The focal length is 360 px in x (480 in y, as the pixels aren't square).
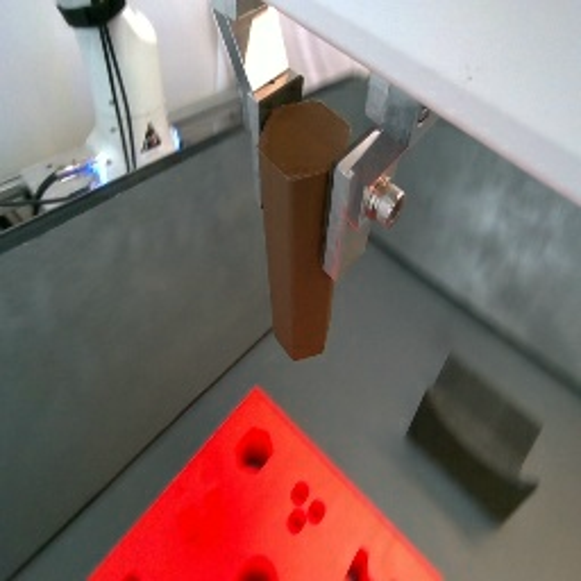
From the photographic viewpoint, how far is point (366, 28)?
79 mm

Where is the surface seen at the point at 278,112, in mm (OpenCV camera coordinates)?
(-2, -49, 127)

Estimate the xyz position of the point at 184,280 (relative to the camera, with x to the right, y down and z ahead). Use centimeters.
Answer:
(-12.4, -1.2, 44.6)

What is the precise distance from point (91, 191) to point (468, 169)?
0.569m

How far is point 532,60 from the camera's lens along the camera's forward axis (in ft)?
0.196

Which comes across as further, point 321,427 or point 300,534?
point 321,427

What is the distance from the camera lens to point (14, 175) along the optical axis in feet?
2.465

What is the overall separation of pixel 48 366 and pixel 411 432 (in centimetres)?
40.9

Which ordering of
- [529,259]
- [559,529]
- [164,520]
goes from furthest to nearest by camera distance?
1. [529,259]
2. [559,529]
3. [164,520]

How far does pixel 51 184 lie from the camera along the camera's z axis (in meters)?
0.619

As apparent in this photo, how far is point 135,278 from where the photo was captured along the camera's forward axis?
411 millimetres

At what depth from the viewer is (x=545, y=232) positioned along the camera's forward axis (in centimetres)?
53.6

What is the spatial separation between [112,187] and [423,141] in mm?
515

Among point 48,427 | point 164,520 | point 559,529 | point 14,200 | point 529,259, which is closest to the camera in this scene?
point 164,520

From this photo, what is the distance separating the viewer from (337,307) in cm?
56.0

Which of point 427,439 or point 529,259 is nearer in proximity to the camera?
point 427,439

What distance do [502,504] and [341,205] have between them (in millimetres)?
392

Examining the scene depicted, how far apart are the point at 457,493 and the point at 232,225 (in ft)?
1.227

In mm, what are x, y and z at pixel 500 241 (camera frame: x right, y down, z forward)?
(345, -61, 561)

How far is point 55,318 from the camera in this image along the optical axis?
1.186ft

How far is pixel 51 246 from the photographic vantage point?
0.364 metres

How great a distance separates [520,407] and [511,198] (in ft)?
0.865

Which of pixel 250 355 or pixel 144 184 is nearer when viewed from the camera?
pixel 144 184
